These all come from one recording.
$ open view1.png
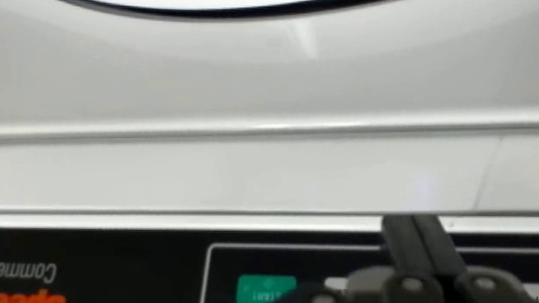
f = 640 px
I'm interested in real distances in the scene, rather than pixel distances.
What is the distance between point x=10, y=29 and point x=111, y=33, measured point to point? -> 67 mm
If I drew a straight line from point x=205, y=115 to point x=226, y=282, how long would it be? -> It's about 85 mm.
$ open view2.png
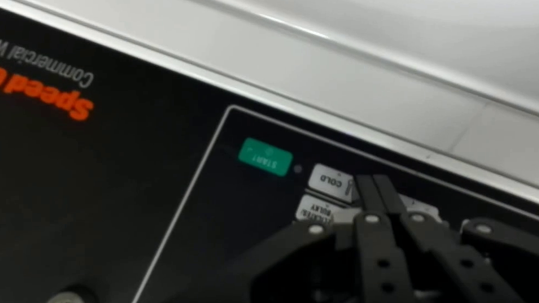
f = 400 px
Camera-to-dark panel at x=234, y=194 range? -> The dark panel at x=234, y=194 sits about 180 mm away.
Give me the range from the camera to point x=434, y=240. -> 111 mm from the camera.
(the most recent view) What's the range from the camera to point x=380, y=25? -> The depth is 220 mm.
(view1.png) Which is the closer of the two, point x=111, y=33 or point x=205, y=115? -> Point x=205, y=115 sits closer.
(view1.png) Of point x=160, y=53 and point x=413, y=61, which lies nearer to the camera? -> It's point x=413, y=61.
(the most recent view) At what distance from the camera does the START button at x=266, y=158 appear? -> 186 mm or so.
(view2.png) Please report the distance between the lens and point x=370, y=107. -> Estimated at 195 mm.
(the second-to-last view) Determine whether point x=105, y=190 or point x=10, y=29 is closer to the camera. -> Point x=105, y=190 is closer to the camera.
